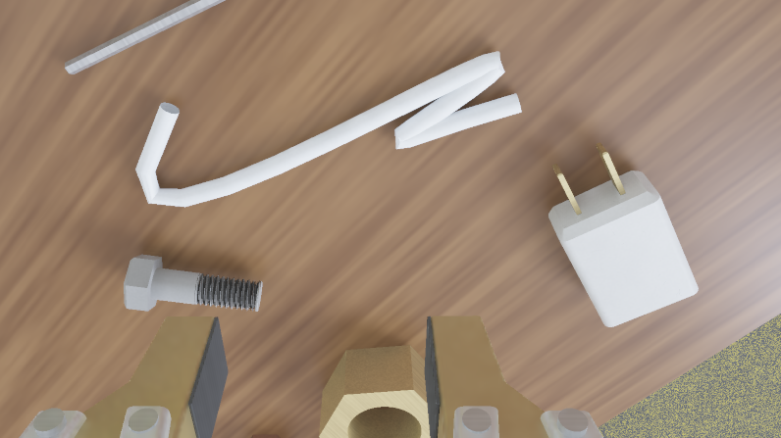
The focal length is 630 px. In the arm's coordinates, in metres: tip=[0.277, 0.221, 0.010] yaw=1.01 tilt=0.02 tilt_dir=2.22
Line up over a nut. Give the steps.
Nut: at (376, 388)
Where the gripper would land: (338, 182)
Gap right in the image ≈ 0.010 m
Gap up in the image ≈ -0.065 m
Image right, in the arm's axes = (cos(yaw), sin(yaw)) = (cos(1.01), sin(1.01)) = (0.532, 0.847)
Image up, in the arm's axes = (-sin(yaw), cos(yaw)) = (-0.847, 0.532)
Move = gap right × image right + gap up × image up = 0.010 × (0.532, 0.847) + (-0.065) × (-0.847, 0.532) = (0.060, -0.026) m
Goal = tip + move = (0.277, 0.221) + (0.060, -0.026) = (0.337, 0.195) m
Distance to move = √(0.060² + (-0.026)²) = 0.065 m
Lined up before moving (within 0.02 m)? 0.065 ≥ 0.02, so no
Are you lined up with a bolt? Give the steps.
Bolt: at (183, 287)
Where the gripper would land: (338, 182)
Gap right in the image ≈ -0.047 m
Gap up in the image ≈ -0.029 m
Image right, in the arm's axes = (cos(yaw), sin(yaw)) = (cos(1.01), sin(1.01)) = (0.532, 0.847)
Image up, in the arm's axes = (-sin(yaw), cos(yaw)) = (-0.847, 0.532)
Move = gap right × image right + gap up × image up = -0.047 × (0.532, 0.847) + (-0.029) × (-0.847, 0.532) = (0.000, -0.055) m
Goal = tip + move = (0.277, 0.221) + (0.000, -0.055) = (0.277, 0.166) m
Distance to move = √(0.000² + (-0.055)²) = 0.055 m
Lined up (within 0.02 m)? 0.055 ≥ 0.02, so no
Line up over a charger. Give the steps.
Charger: at (622, 245)
Where the gripper would land: (338, 182)
Gap right in the image ≈ 0.080 m
Gap up in the image ≈ -0.011 m
Image right, in the arm's axes = (cos(yaw), sin(yaw)) = (cos(1.01), sin(1.01)) = (0.532, 0.847)
Image up, in the arm's axes = (-sin(yaw), cos(yaw)) = (-0.847, 0.532)
Move = gap right × image right + gap up × image up = 0.080 × (0.532, 0.847) + (-0.011) × (-0.847, 0.532) = (0.052, 0.062) m
Goal = tip + move = (0.277, 0.221) + (0.052, 0.062) = (0.329, 0.283) m
Distance to move = √(0.052² + 0.062²) = 0.081 m
Lined up before moving (within 0.02 m)? 0.081 ≥ 0.02, so no
